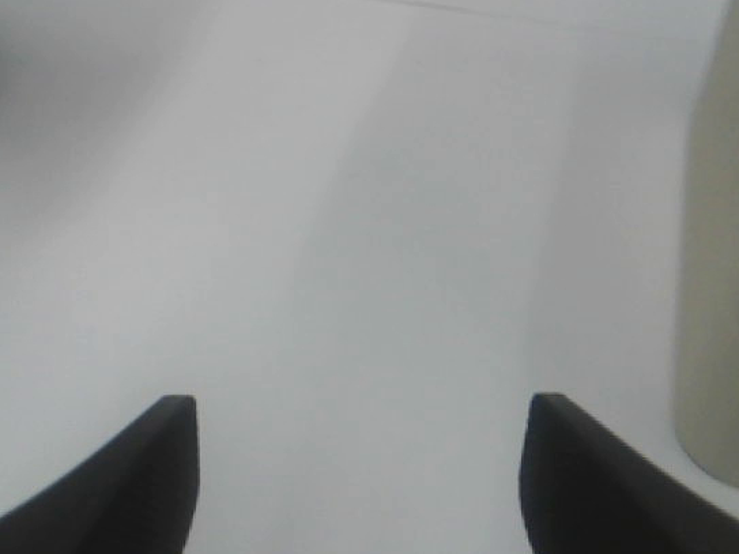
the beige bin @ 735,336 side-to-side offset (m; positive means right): +0.186
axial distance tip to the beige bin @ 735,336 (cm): 19.4
